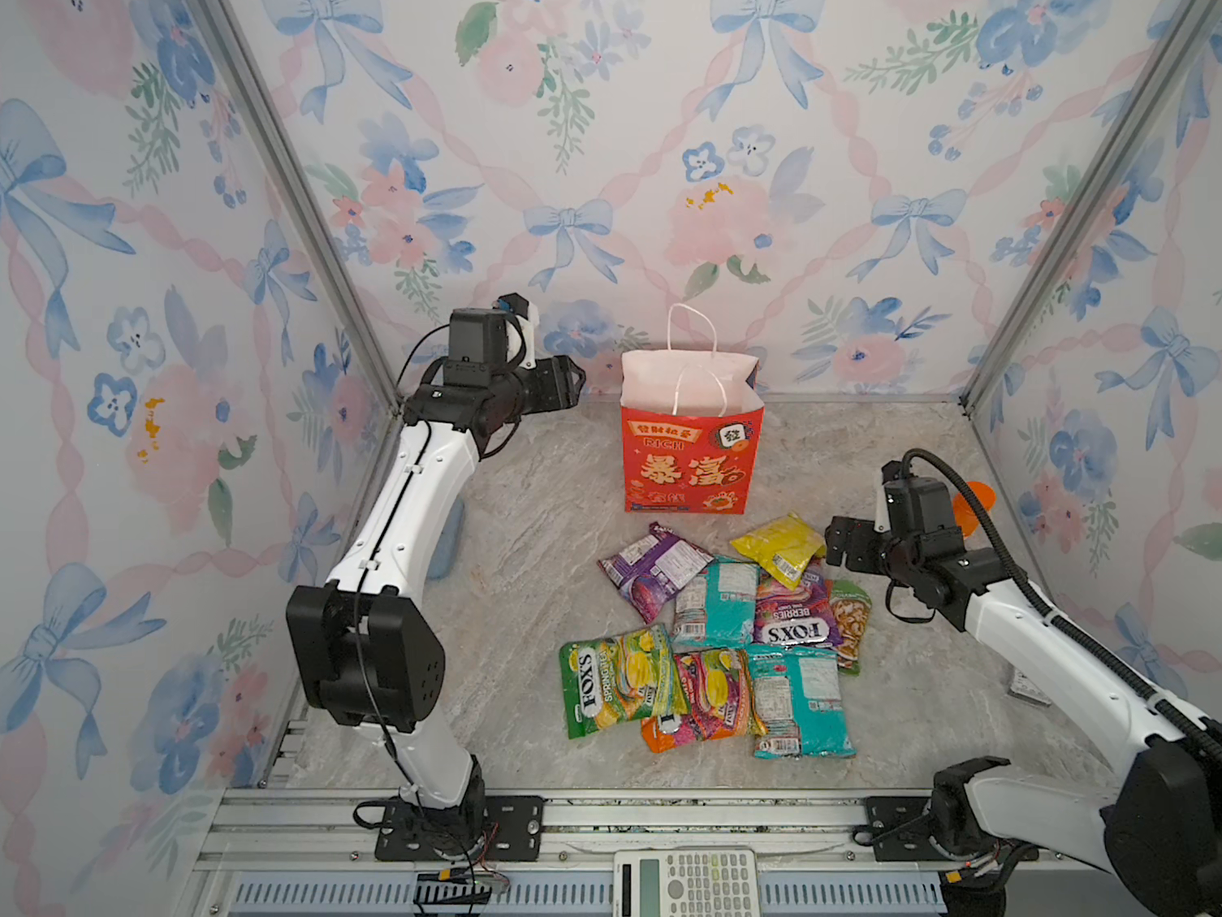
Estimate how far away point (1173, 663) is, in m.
0.788
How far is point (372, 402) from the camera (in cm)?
121.4
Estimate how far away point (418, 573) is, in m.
0.495
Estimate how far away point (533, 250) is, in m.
1.017
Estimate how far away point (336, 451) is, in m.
1.071
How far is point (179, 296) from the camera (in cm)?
69.2
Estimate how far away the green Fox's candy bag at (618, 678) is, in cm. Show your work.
Opposite edges: (610, 634), (627, 723)
Physical size ≈ 12.3 cm
Size in the image = √((627 - 610)² + (723 - 634)²) = 91 px
Focal length ≈ 610 px
Distance = focal length · physical size / size in the image = 610 · 12.3 / 91 = 82.5 cm
